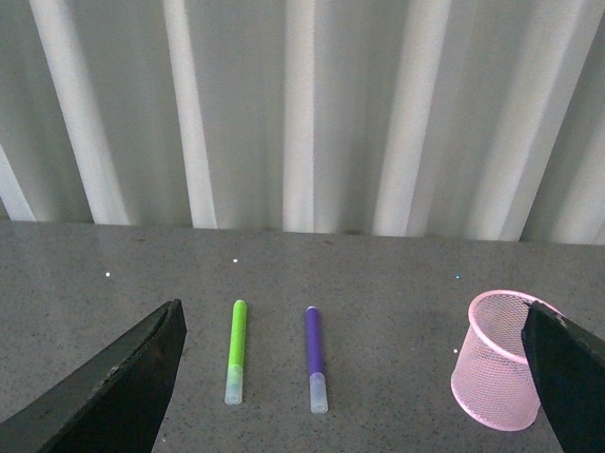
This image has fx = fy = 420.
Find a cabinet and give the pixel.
Not in this picture.
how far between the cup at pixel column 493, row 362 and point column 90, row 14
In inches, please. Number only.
23.0
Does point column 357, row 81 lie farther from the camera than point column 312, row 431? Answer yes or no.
Yes.
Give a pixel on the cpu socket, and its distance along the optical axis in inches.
No cpu socket visible.
